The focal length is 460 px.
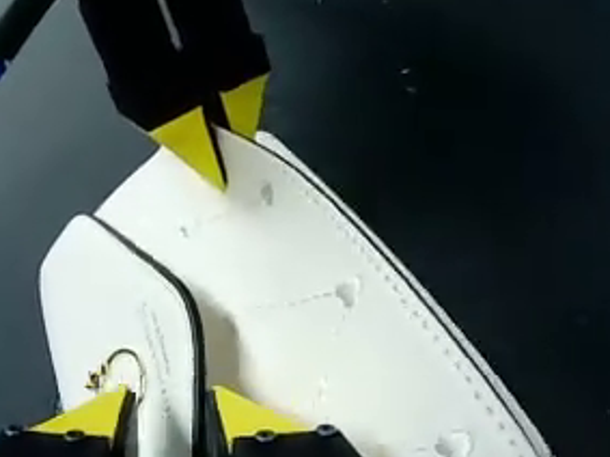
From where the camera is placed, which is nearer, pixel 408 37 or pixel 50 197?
pixel 408 37

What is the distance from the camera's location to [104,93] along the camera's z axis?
0.318m

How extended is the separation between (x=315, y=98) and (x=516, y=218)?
10.7 cm

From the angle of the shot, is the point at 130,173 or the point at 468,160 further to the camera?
the point at 130,173

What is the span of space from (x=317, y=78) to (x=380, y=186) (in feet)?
0.224

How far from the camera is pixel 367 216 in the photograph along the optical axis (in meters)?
0.173

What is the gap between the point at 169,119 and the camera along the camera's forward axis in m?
0.140

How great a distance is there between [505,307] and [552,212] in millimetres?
35

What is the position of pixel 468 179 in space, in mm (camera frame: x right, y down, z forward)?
(60, -17, 158)

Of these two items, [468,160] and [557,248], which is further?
[468,160]

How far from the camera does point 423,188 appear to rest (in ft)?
0.543

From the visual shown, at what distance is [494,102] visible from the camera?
16.1cm

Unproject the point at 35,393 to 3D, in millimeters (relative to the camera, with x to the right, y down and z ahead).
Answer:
(-161, 105, 234)

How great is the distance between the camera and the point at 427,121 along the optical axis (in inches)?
6.84

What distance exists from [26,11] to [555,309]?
1.063m

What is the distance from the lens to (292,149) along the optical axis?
0.203 meters

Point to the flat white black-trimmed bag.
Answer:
(343,345)

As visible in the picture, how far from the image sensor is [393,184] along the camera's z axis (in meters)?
0.172
